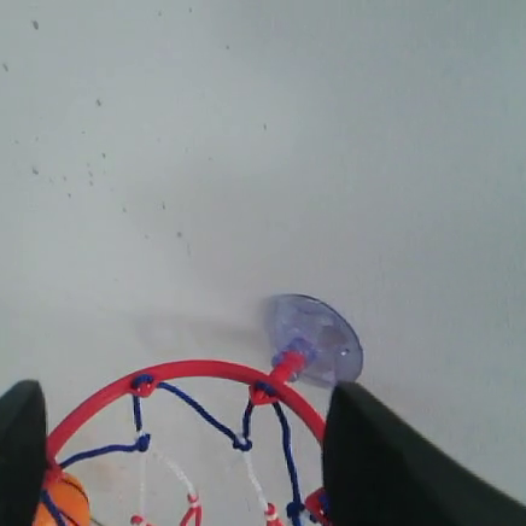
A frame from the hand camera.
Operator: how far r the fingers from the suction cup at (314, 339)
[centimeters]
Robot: 11.7
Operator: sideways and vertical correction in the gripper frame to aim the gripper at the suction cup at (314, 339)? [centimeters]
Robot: 4.9 to the right, 3.4 down
